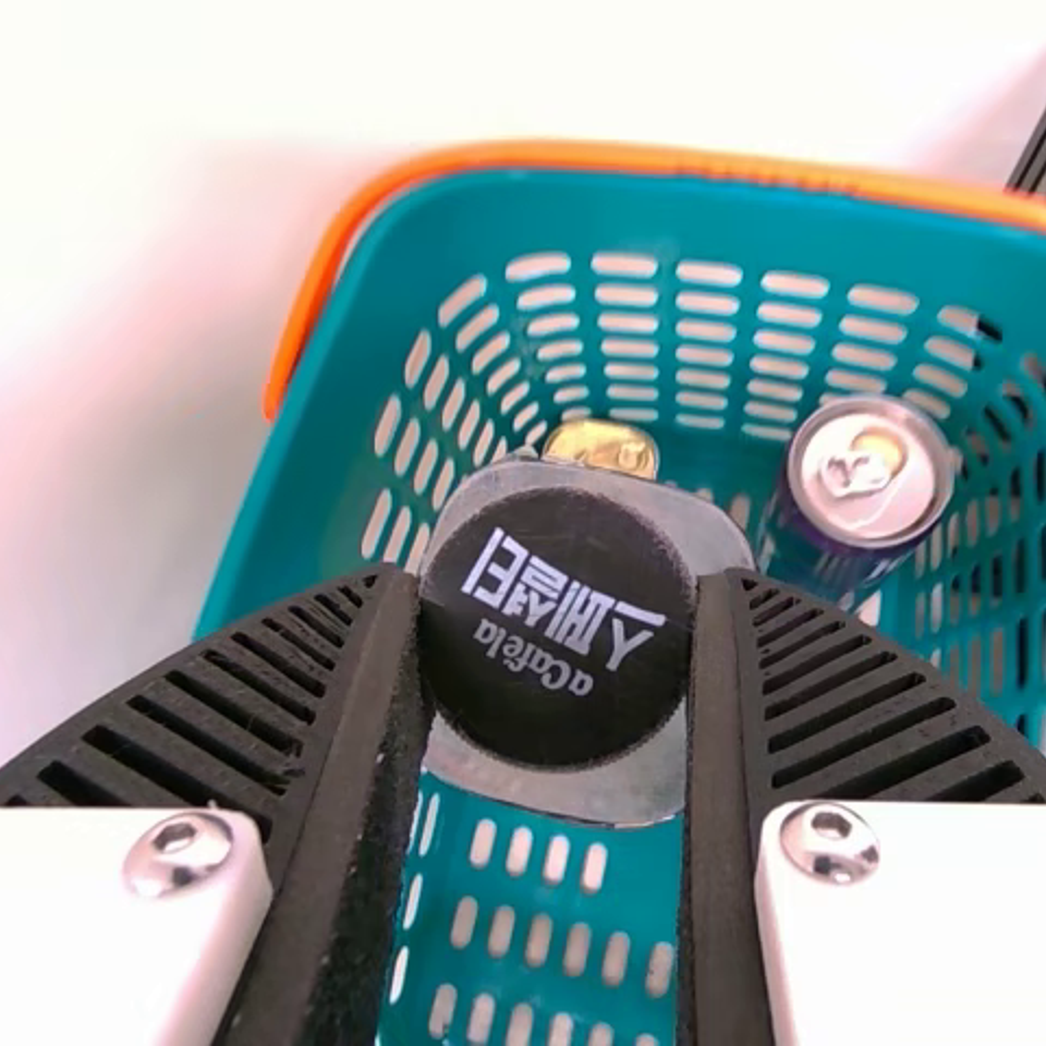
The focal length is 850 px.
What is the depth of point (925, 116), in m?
0.418
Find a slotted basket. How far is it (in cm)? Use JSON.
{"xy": [500, 293], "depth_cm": 35.1}
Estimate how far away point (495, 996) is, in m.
0.381
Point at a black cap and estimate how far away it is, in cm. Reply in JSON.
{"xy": [558, 600], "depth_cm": 11.5}
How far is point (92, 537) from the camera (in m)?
0.344
